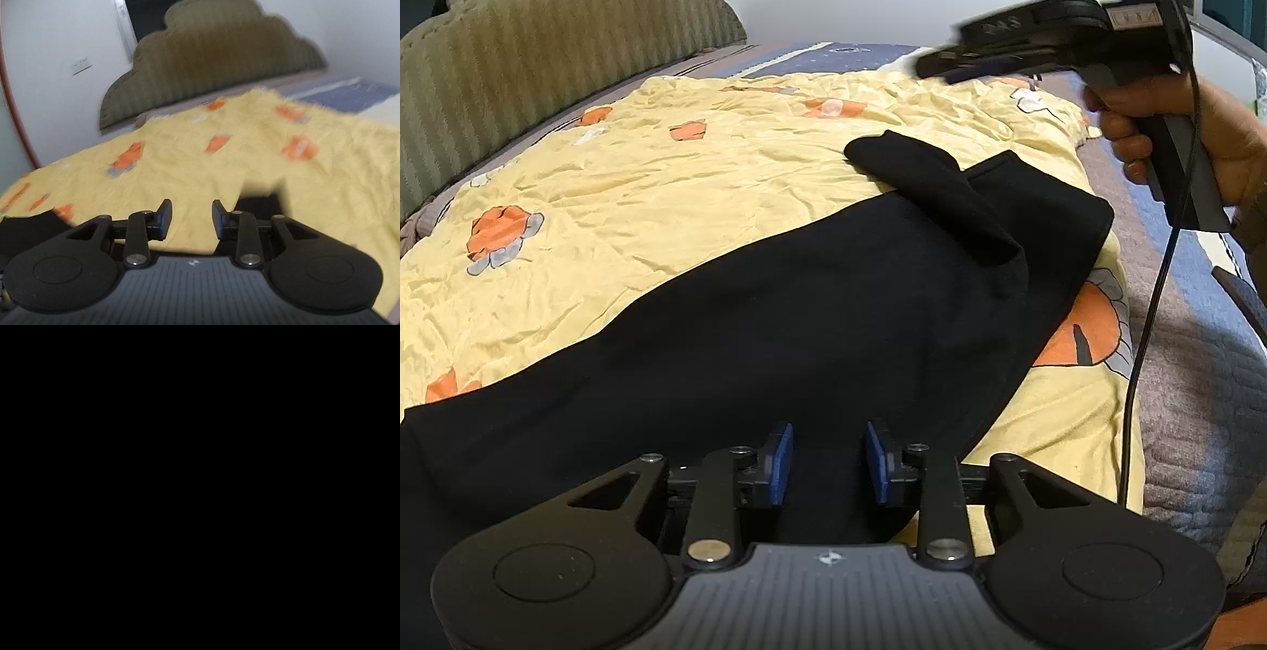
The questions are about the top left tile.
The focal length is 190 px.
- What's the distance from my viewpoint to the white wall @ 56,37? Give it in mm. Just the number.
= 983
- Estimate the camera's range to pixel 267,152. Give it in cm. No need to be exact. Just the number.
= 36
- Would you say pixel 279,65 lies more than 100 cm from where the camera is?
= yes
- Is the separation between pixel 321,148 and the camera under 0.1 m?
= no
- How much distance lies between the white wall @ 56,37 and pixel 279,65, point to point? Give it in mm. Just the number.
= 1818
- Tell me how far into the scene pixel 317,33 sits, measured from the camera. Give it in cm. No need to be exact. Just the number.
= 127
